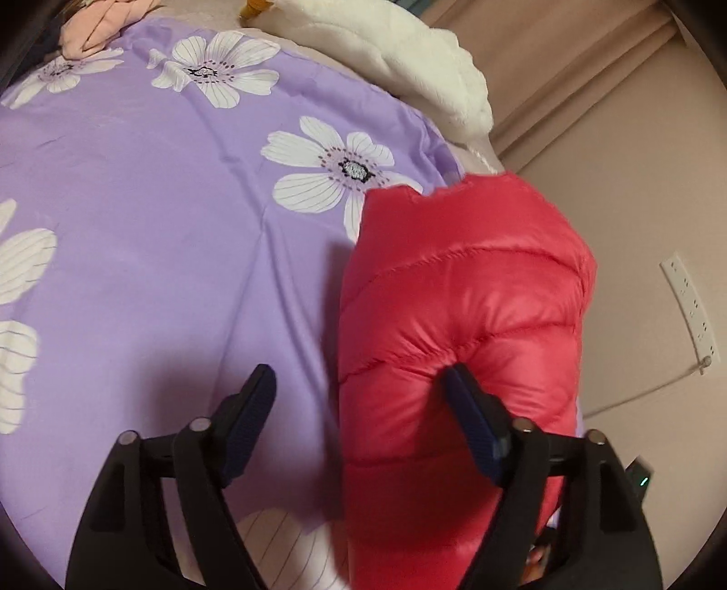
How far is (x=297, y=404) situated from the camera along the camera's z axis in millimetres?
154

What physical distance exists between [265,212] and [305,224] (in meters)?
0.04

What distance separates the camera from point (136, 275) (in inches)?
5.10

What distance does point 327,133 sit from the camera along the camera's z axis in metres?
0.34

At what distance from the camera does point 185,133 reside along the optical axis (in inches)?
7.80

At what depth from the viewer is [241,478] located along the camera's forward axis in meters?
0.11

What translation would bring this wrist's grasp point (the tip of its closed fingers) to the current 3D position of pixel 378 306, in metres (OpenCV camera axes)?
(0.007, -0.031, 0.001)

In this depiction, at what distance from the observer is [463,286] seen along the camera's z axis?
0.373 feet

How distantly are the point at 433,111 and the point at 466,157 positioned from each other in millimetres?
117

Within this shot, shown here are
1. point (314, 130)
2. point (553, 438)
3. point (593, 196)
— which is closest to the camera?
point (553, 438)

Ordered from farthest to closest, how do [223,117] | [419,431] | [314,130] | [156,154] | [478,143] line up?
[478,143], [314,130], [223,117], [156,154], [419,431]

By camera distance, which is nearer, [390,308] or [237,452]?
[237,452]

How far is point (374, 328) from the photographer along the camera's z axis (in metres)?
0.13

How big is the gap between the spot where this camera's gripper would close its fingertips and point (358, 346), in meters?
0.01

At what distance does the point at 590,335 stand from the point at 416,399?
938 mm

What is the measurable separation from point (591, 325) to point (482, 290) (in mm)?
934

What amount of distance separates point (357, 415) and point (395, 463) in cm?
2.9

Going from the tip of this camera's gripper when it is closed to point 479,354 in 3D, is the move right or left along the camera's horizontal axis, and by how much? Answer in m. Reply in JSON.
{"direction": "right", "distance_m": 0.048}

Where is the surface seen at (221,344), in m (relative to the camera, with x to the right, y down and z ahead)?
(-0.082, 0.027, 0.147)

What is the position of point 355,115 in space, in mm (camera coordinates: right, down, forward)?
(-12, -286, 373)

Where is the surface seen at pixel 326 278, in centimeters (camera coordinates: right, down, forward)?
(-2.8, -1.5, 21.7)

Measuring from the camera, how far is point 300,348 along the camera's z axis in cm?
17.2

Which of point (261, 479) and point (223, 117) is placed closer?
point (261, 479)

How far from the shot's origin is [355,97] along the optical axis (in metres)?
0.35

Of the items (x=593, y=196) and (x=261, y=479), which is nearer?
(x=261, y=479)

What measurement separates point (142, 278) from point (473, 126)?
22.52 inches

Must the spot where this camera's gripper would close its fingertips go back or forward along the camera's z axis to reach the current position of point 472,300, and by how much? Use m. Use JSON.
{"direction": "back", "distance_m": 0.020}
